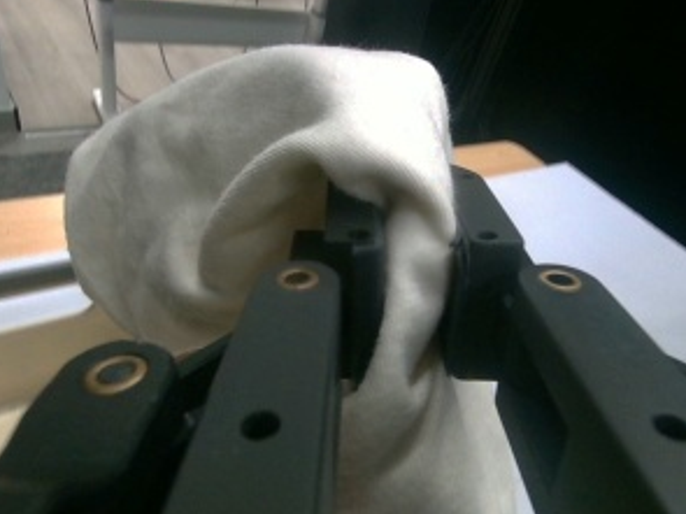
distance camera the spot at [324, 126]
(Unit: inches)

3.7

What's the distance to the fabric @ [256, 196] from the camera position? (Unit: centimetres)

9.8

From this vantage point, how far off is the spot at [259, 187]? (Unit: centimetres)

9.7

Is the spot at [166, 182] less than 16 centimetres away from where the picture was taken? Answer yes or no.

Yes.

